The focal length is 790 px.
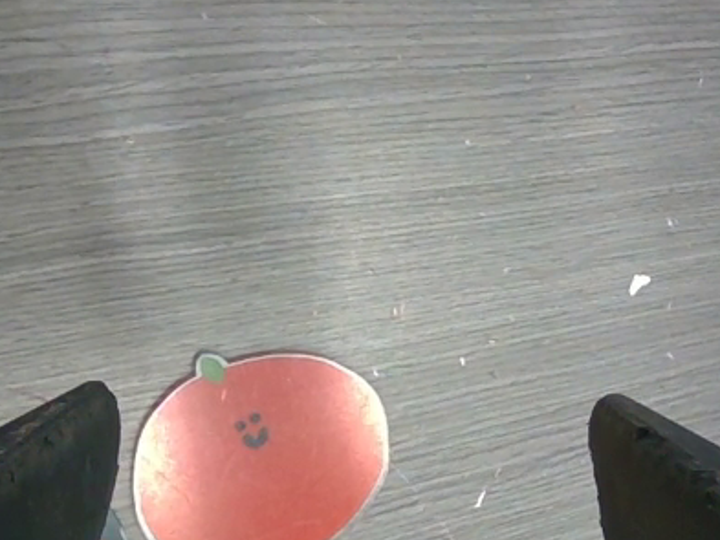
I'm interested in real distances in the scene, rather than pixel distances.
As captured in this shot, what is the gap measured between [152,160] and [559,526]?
0.216 m

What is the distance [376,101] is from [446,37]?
3.3 centimetres

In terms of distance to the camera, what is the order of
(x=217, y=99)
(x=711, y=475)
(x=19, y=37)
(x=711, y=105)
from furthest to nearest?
(x=711, y=105)
(x=217, y=99)
(x=19, y=37)
(x=711, y=475)

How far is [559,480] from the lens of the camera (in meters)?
0.316

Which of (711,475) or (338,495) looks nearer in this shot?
(711,475)

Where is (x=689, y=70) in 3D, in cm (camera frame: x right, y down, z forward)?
(12.7, -7.7, 30.9)

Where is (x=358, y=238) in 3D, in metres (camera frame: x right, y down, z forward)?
(-0.001, -0.010, 0.266)

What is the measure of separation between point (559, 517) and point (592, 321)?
0.270 feet

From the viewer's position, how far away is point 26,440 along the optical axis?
11.1 cm

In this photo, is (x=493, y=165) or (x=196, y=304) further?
(x=493, y=165)

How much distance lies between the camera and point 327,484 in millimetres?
276

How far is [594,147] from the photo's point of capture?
29.7 cm

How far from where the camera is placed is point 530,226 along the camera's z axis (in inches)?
11.48

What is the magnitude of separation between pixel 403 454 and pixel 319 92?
13.1 cm

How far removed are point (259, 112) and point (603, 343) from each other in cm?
16.4

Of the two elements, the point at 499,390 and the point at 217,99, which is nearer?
the point at 217,99

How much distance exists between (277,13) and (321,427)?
135 mm

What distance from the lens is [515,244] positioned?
0.952ft

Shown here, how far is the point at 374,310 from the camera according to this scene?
27.3 cm

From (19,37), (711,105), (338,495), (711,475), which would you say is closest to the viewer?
(711,475)

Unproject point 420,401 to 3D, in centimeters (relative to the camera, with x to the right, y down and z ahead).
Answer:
(2.2, 4.8, 28.5)

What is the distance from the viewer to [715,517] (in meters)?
0.094

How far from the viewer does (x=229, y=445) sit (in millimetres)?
260
